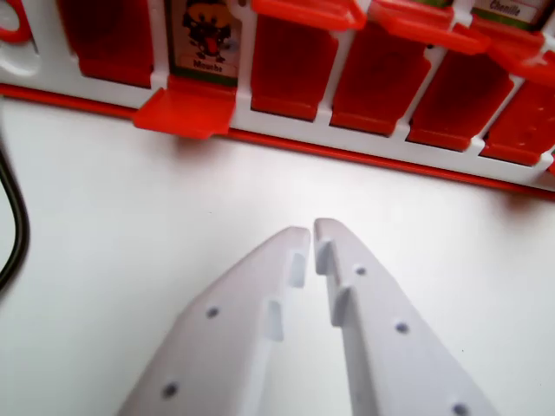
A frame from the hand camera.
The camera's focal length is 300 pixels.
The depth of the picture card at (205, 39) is 11cm.
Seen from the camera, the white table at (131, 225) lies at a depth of 13cm.
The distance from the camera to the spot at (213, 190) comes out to 13cm.
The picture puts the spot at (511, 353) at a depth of 14cm.
